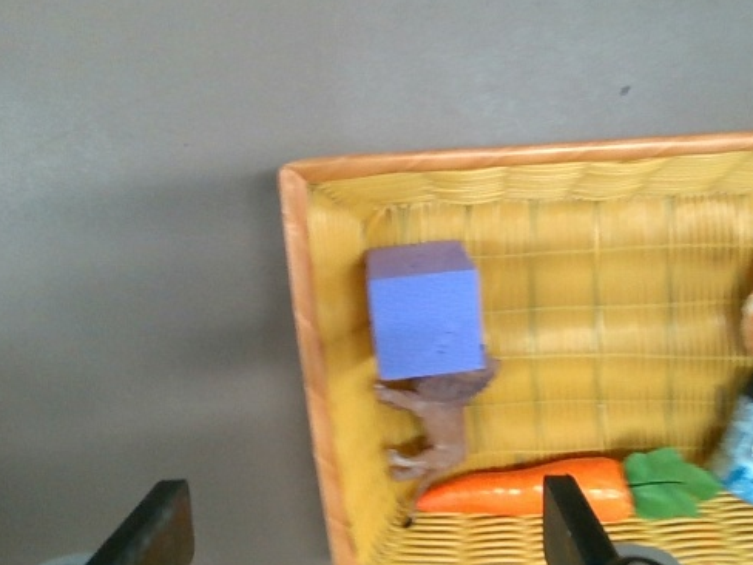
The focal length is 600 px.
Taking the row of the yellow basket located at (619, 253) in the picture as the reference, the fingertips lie below it.
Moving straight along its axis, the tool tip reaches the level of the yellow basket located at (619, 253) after 22.8cm.
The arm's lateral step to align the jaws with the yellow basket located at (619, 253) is 14.9cm right.
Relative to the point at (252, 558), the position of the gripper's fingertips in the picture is higher.
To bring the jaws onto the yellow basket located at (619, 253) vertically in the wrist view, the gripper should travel 4.3cm up.
